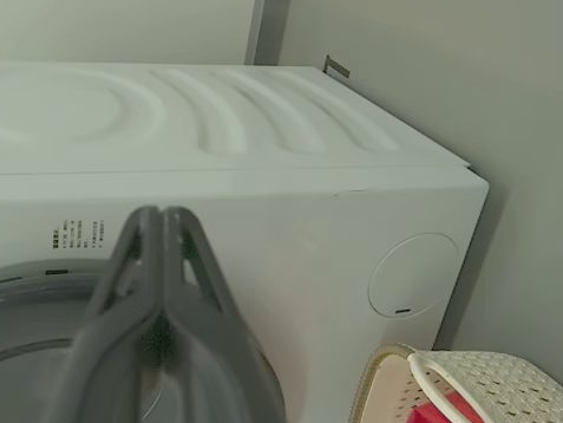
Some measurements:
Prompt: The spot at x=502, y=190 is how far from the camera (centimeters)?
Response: 59.1cm

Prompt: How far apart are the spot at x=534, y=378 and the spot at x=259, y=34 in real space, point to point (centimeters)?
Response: 69.1cm

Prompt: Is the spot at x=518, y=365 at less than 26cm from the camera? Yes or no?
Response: no

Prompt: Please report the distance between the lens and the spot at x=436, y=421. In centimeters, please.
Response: 54.3cm

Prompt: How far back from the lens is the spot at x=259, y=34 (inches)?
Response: 39.7in

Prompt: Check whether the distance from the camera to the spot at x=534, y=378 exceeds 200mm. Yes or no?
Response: yes

